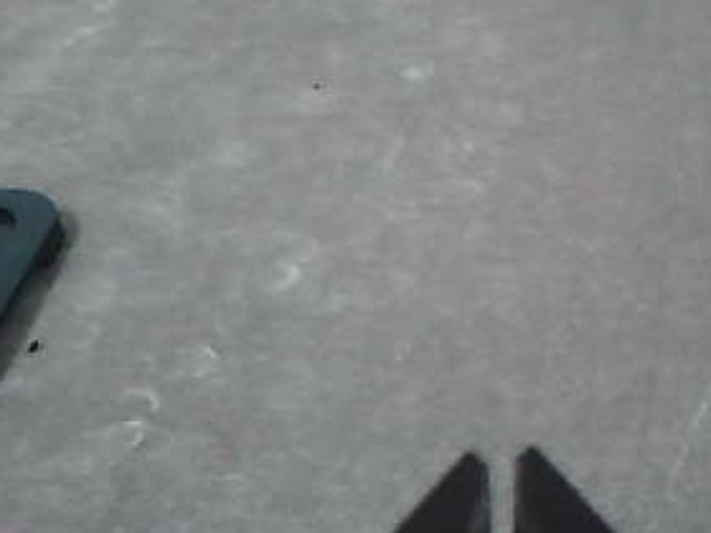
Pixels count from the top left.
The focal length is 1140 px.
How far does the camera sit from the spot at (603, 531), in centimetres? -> It's 10.1 cm away.
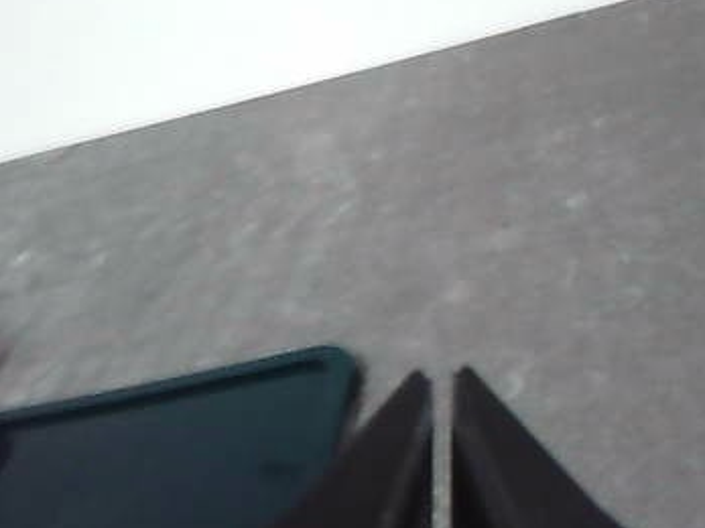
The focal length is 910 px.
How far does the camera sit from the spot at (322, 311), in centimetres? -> It's 49.2 cm away.
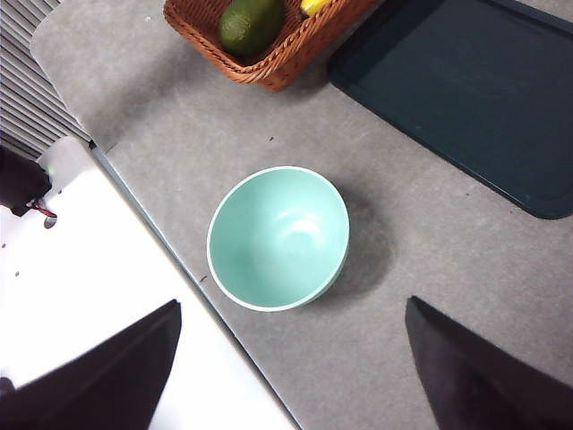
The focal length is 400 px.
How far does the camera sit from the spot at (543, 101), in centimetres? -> It's 34.1 cm away.
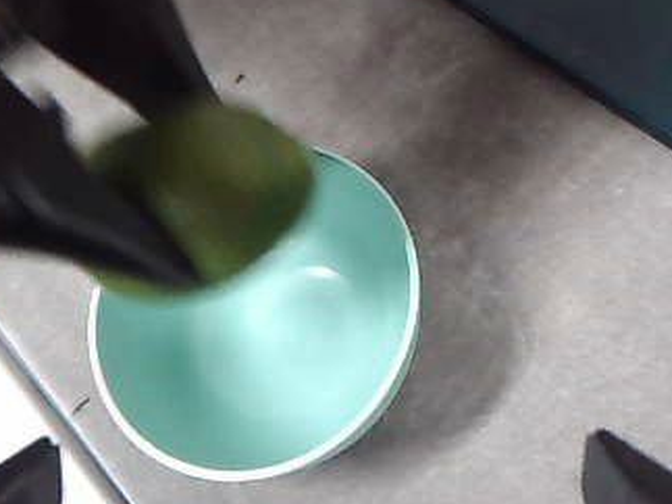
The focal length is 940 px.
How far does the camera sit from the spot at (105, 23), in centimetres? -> It's 23.2 cm away.
